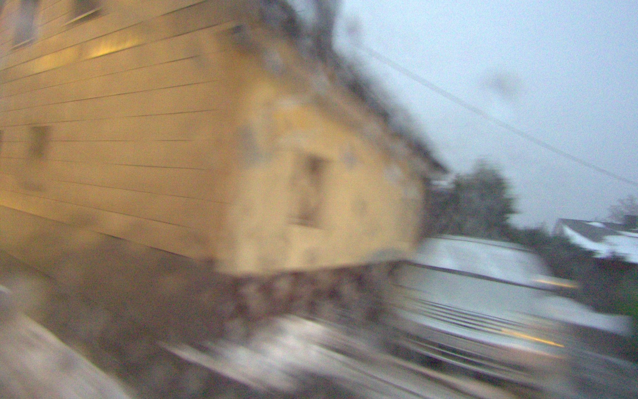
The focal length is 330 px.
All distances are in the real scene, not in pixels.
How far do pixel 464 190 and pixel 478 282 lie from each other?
7.48m

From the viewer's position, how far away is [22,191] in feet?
16.7

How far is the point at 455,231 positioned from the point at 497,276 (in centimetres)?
575

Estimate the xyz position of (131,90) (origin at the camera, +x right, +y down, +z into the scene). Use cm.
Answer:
(-212, -127, 367)

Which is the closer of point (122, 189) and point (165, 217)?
point (165, 217)

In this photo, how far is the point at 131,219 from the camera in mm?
3515

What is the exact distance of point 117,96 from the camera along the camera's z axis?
150 inches

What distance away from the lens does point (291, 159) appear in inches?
121

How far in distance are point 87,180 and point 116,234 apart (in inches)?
40.1

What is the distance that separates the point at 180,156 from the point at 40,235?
317cm

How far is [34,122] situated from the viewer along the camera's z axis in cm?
501

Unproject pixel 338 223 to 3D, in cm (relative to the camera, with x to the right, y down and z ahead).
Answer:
(28, 23, 521)

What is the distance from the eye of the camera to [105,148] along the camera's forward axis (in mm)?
3881

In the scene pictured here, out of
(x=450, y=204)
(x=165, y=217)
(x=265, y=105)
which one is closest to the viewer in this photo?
(x=265, y=105)

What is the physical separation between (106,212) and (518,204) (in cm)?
1134

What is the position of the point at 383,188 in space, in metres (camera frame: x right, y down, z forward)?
(1.30, -0.40, 6.77)

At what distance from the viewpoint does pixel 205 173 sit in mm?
2998

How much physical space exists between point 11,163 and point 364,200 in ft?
19.7

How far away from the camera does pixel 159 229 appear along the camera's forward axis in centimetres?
321

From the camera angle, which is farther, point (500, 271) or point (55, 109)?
point (55, 109)

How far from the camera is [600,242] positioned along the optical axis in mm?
24673

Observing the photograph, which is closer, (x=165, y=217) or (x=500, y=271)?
(x=165, y=217)

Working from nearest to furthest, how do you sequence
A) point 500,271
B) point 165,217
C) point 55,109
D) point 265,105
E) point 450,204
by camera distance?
point 265,105 < point 165,217 < point 500,271 < point 55,109 < point 450,204
